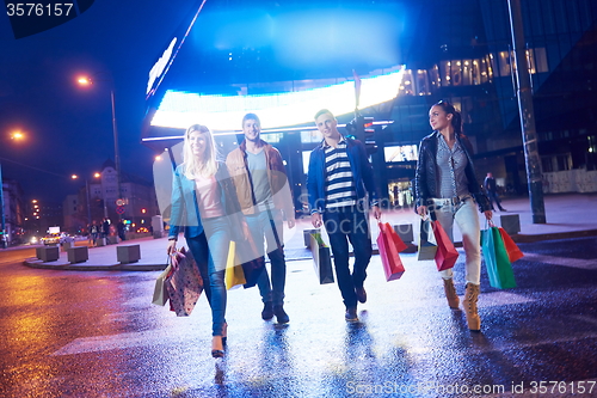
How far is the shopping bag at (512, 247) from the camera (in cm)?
412.9
